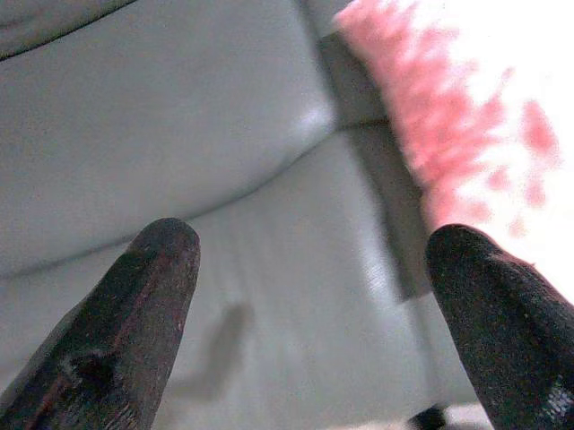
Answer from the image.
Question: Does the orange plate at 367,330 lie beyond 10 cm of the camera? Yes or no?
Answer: No orange plate visible

Question: What distance is the point at 411,90 from the camera at?
Answer: Approximately 24.8 cm

Question: The pillow at 457,116 vs the point at 113,150: is the first one nearer the camera? Yes or no?
Answer: Yes

